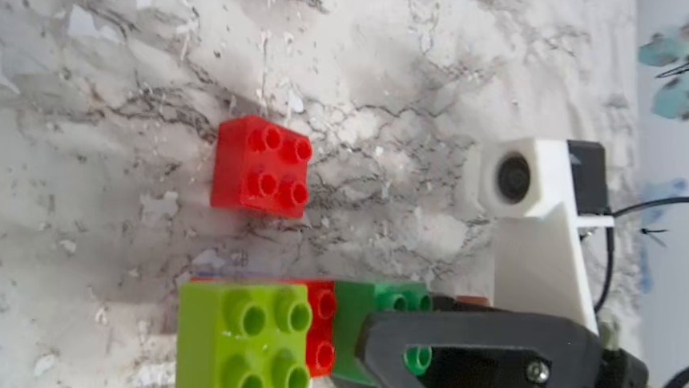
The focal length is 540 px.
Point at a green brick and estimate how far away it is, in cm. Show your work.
Position in the image: (244, 326)
Edges: (177, 350), (304, 354)
Size in pixels = √((304 − 177)² + (354 − 350)²) = 127 px
Physical size ≈ 3.6 cm
Depth = focal length × physical size / size in pixels = 540 × 3.6 / 127 = 15.3 cm
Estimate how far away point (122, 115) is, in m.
0.188
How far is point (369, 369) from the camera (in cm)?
16.7
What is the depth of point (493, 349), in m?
0.193
